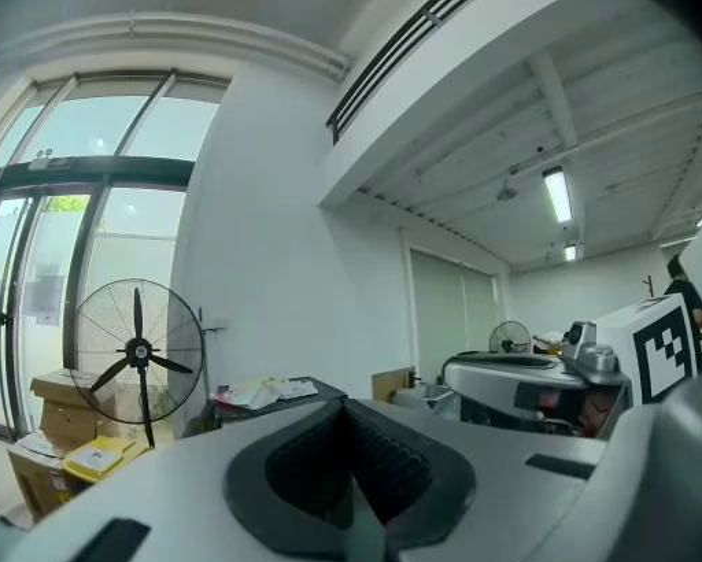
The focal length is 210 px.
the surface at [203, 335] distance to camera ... 114.7 cm
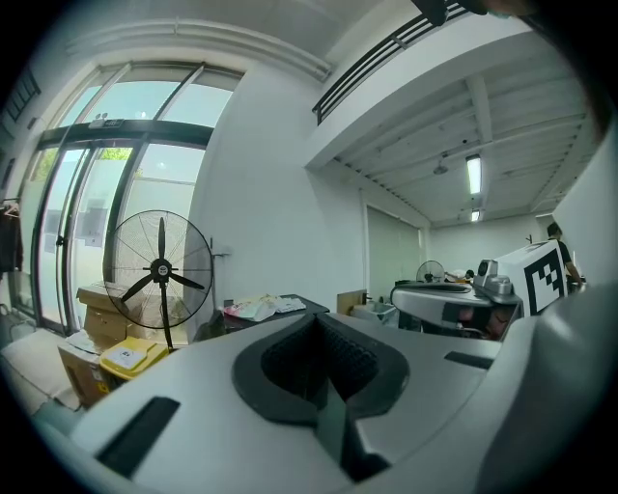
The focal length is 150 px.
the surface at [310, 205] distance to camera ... 173.1 cm
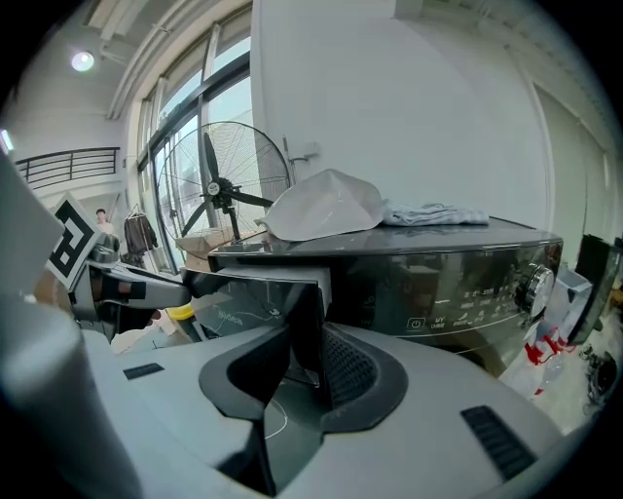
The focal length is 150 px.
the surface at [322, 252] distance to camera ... 13.9 cm
